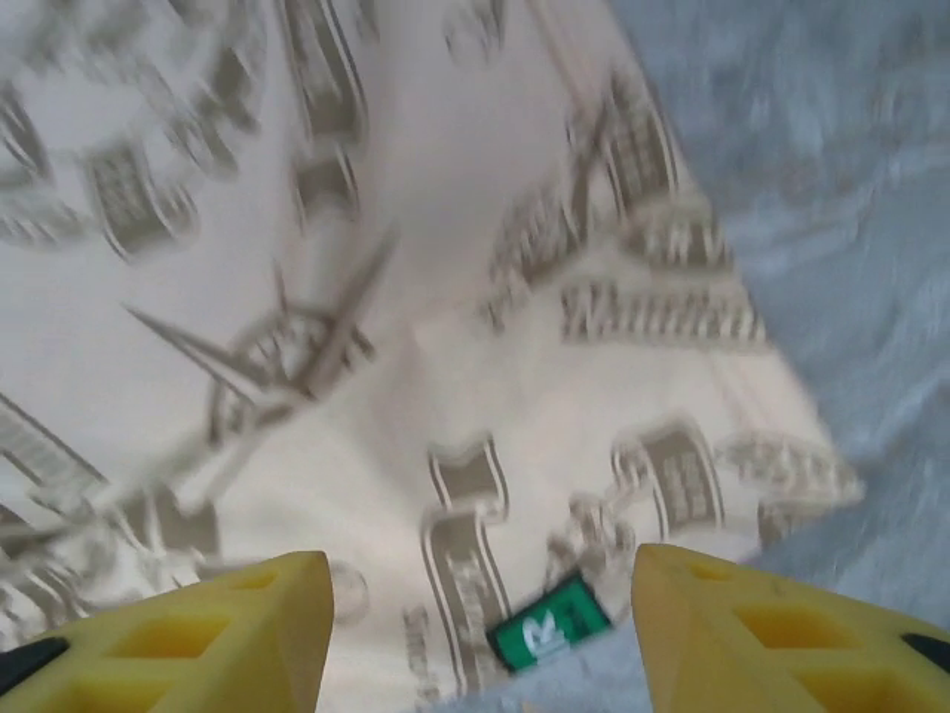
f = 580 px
Q1. What move in the plane perpendicular to the gripper's axis makes the tool tip face the small green tag at (549, 624) head-on?
a. 0.9in left, 3.2in down
b. 0.9in left, 3.2in up
c. 0.9in right, 3.2in down
d. 0.9in right, 3.2in up
A1. c.

Q2. Tell me the along-axis distance from the gripper's tips to the small green tag at (549, 624).
a. 4.9in
b. 2.3in
c. 10.6in
A2. b.

